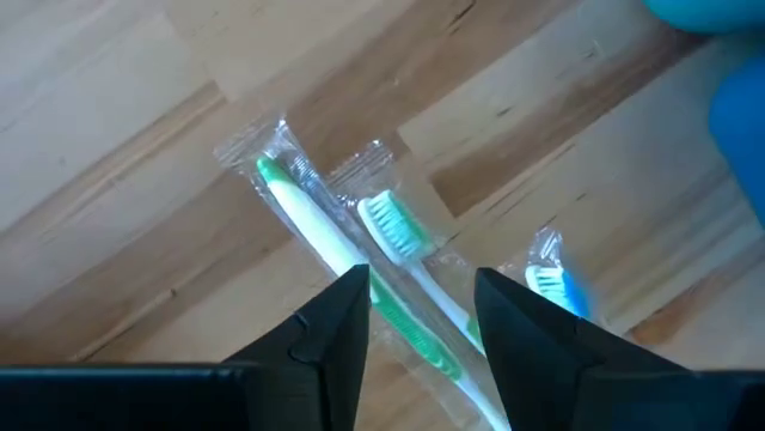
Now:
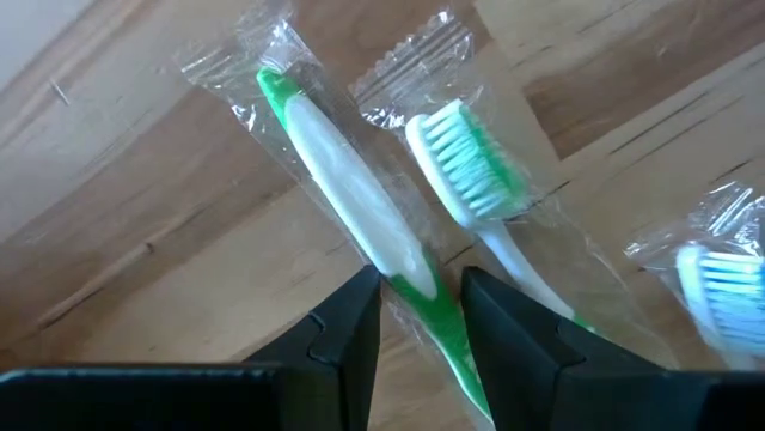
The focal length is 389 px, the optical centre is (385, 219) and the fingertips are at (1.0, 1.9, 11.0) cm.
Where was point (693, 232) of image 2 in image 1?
[531, 257]
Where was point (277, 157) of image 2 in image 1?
[281, 216]
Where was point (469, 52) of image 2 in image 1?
[392, 162]
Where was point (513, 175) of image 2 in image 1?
[423, 231]
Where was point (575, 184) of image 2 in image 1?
[464, 234]
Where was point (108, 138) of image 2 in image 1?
[149, 213]
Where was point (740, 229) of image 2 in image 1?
[552, 253]
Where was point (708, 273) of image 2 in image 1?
[540, 280]
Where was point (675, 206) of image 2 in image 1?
[520, 243]
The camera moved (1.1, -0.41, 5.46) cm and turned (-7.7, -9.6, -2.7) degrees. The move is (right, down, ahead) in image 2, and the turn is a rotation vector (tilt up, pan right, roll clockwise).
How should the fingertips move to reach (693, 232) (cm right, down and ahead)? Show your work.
In image 1: (531, 257)
Lens distortion: small
Without the rotation = (531, 257) rotated by (7.7, 9.6, 2.7) degrees = (609, 214)
Disparity in x = 609 − 693 = -84 px
Pixels from centre = 609 − 385 = 224 px
Depth = (focal length × move right − pixels from centre × move ahead) / disparity = (389 × 1.1 − 224 × 5.46) / (-84) = (427.9 − 1223.04) / (-84) = -795.14 / (-84) = 9.5 cm
Right of the camera = (x − centre x) × depth / focal length = (693 − 385) × 9.5 / 389 = 7.5 cm
Down from the camera = (y − centre y) × depth / focal length = (232 − 219) × 9.5 / 389 = 0.3 cm
Offset = (right, down, depth) − fingertips = (7.5, 0.3, 9.5) − (1.0, 1.9, 11.0) = (6.5, -1.6, -1.5) cm
Between the fingers? no
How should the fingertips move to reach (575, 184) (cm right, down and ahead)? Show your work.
In image 1: (464, 234)
Lens distortion: small
Without the rotation = (464, 234) rotated by (7.7, 9.6, 2.7) degrees = (536, 186)
Disparity in x = 536 − 575 = -39 px
Pixels from centre = 536 − 385 = 151 px
Depth = (focal length × move right − pixels from centre × move ahead) / disparity = (389 × 1.1 − 151 × 5.46) / (-39) = (427.9 − 824.46) / (-39) = -396.56 / (-39) = 10.2 cm
Right of the camera = (x − centre x) × depth / focal length = (575 − 385) × 10.2 / 389 = 5.0 cm
Down from the camera = (y − centre y) × depth / focal length = (184 − 219) × 10.2 / 389 = -0.9 cm
Offset = (right, down, depth) − fingertips = (5.0, -0.9, 10.2) − (1.0, 1.9, 11.0) = (4.0, -2.8, -0.8) cm
Between the fingers? no
